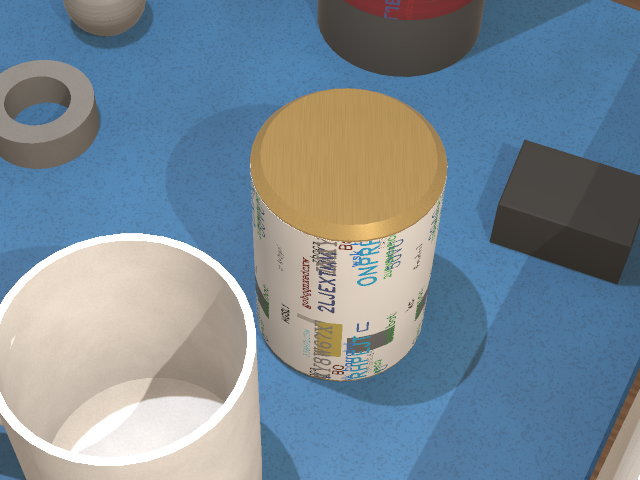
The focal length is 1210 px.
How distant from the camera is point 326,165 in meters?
0.445

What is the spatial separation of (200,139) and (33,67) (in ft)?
0.295

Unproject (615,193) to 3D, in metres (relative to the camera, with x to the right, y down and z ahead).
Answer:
(0.133, -0.021, 0.542)

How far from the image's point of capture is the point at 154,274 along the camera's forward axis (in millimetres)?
448

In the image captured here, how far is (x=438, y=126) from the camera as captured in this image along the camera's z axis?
0.604 meters

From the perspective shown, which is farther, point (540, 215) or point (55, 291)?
point (540, 215)

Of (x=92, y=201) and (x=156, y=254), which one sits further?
(x=92, y=201)

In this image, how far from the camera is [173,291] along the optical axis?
0.455 meters

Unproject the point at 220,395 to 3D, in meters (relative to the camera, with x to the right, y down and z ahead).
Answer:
(-0.042, 0.065, 0.504)

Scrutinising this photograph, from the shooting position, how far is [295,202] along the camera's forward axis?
0.435m

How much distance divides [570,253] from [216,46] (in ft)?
0.716

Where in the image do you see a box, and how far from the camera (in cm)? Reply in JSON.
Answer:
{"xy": [569, 211], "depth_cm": 53.5}

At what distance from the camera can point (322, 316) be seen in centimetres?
47.3

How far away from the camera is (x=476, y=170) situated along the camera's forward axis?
58.7 centimetres

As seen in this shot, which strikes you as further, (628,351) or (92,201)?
(92,201)

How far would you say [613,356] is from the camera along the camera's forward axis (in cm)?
52.7

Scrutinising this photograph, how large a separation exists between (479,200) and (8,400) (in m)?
0.253

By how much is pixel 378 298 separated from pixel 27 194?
0.656 ft
